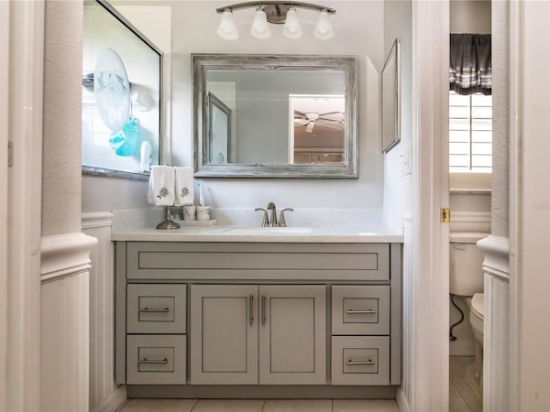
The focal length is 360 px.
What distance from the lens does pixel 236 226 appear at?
7.47ft

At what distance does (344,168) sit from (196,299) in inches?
46.4

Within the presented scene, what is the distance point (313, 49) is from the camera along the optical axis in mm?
2273

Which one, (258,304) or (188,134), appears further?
(188,134)

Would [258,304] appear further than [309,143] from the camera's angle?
No

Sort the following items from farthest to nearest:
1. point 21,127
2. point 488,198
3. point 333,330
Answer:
point 488,198, point 333,330, point 21,127

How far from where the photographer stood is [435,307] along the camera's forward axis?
1426mm

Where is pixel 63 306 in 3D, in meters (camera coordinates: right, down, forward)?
(-0.46, 0.22, 0.80)

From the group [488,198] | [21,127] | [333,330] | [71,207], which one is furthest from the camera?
[488,198]

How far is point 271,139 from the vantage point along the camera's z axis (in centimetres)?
228

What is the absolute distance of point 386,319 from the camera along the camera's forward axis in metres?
1.74

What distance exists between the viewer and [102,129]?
1.73 meters

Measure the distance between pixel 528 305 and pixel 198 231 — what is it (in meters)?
1.57

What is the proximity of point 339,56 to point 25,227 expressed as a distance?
2.04 metres

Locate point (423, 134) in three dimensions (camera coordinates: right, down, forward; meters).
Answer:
(0.58, -0.28, 1.42)

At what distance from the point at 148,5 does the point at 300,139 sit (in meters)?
1.25

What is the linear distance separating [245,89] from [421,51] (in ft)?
3.78

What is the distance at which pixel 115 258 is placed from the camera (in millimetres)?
1768

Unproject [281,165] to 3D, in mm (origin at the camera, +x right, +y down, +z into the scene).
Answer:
(43, -255, 2276)

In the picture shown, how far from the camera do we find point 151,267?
177 centimetres

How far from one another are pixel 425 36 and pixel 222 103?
4.17 ft

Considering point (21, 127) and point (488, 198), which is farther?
point (488, 198)

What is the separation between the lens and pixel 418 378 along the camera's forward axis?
1458mm
